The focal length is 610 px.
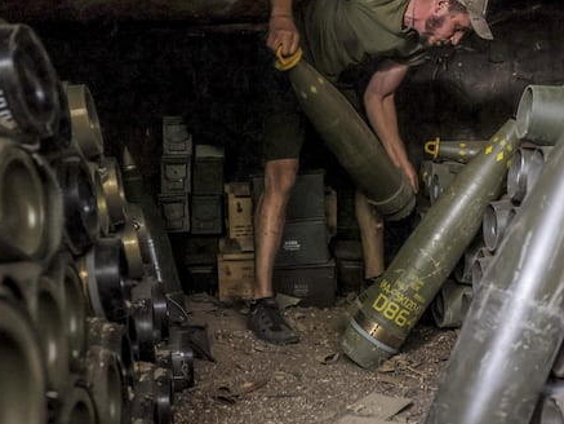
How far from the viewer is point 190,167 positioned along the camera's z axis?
446 cm

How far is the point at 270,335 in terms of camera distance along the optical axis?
3.45 meters

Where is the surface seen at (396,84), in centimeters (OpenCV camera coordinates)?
(72, -79, 380)

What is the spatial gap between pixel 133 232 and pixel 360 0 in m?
1.74

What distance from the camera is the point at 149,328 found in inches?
87.6

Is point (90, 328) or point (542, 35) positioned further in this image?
point (542, 35)

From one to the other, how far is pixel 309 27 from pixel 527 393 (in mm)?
2419

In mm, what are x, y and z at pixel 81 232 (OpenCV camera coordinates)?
(-530, 54, 1663)

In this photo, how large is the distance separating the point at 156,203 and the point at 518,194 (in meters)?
2.79

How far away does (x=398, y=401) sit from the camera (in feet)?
8.52

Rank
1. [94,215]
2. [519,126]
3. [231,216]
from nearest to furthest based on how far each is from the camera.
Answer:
[94,215] → [519,126] → [231,216]

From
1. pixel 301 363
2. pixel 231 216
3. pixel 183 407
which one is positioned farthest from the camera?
pixel 231 216

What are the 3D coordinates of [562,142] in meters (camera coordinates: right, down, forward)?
(0.82, -0.20, 1.75)

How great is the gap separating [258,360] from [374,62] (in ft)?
6.31

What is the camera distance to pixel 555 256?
1.65 metres

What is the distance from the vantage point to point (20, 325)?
0.90m

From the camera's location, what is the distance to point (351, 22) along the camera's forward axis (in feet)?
10.9

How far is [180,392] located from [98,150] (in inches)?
48.5

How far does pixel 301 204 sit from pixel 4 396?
3.18 meters

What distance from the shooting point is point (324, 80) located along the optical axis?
3.10 m

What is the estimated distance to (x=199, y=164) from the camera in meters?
4.42

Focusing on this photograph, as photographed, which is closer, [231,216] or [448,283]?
[448,283]

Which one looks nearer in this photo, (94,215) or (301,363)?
(94,215)
